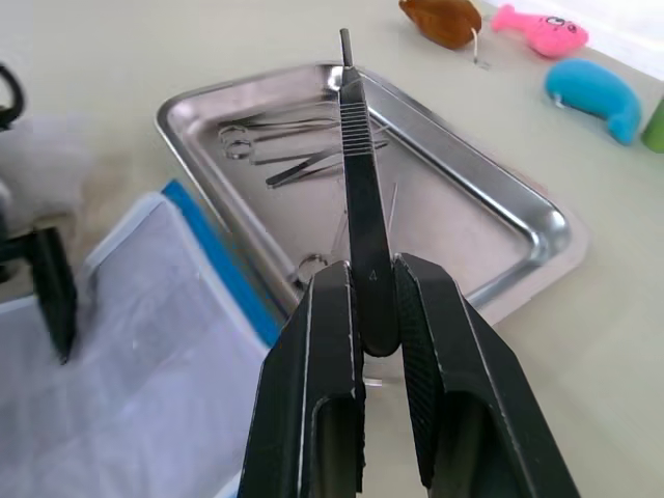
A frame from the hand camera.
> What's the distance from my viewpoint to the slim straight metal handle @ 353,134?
approximately 0.129 m
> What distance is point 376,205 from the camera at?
approximately 0.108 m
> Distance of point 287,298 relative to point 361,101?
approximately 0.123 m
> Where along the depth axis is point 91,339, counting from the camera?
approximately 0.212 m
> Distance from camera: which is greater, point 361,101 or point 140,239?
point 140,239
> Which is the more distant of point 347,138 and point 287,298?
point 287,298
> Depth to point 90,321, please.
approximately 0.218 m
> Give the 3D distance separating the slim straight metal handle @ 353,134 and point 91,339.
approximately 0.178 m
